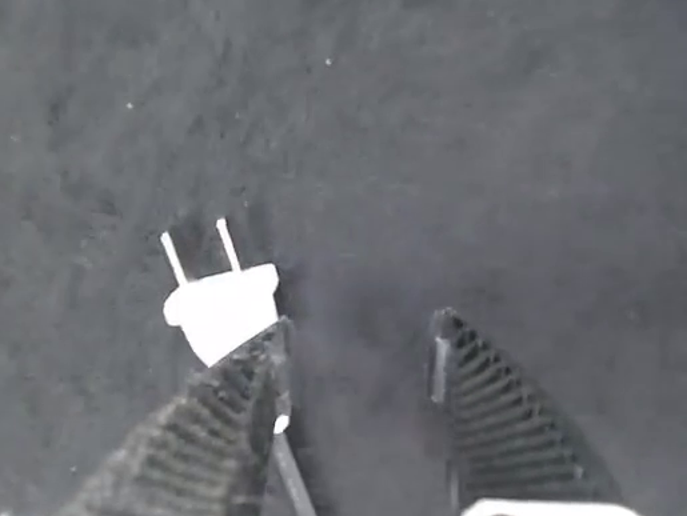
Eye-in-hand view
Relative to the camera, the surface at (3, 70) sits at a depth of 0.125 metres.
The range from the camera to the surface at (320, 391) is 0.147 metres.
Along the camera's viewing axis, the surface at (388, 311) is 0.144 metres out.
From the viewpoint of this photo, the surface at (260, 204) is 0.136 metres away.
Judging by eye, the surface at (144, 375) is 0.143 metres from the camera.
The distance separating the surface at (320, 391) and the surface at (3, 70) is roughly 0.098 metres.
The surface at (483, 352) is at a depth of 0.113 metres.
